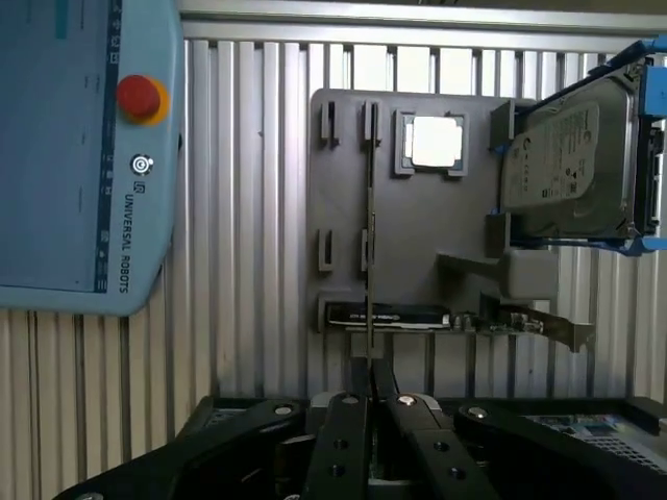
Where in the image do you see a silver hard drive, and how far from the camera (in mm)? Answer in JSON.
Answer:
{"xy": [568, 168], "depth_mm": 276}

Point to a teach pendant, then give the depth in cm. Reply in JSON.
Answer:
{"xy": [84, 146], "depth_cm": 32.5}

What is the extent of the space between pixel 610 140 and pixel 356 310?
0.637 feet

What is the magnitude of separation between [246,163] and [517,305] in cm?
26.3

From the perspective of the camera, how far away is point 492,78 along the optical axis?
376 mm

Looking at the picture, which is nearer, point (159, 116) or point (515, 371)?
point (159, 116)

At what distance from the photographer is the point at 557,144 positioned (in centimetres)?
28.9

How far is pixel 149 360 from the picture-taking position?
0.37 metres

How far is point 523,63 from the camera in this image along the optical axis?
1.238 ft

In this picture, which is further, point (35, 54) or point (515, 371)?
point (515, 371)

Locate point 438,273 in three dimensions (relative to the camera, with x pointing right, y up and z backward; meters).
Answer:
(0.096, -0.017, -0.374)

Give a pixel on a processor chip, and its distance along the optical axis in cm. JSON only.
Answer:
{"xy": [435, 142], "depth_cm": 35.4}

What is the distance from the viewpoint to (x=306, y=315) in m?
0.37

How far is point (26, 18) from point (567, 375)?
55.9 centimetres

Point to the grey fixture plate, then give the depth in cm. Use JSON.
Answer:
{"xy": [417, 261], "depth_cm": 37.2}

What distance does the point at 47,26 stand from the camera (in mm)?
318

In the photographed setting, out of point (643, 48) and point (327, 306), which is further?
point (327, 306)

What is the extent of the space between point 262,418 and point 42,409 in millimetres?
373

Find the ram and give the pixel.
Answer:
(370, 230)

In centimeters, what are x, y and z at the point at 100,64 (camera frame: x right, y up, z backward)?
(-18.3, 15.1, -32.0)

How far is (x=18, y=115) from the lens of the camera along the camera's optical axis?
324 millimetres

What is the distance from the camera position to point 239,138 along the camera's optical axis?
365mm
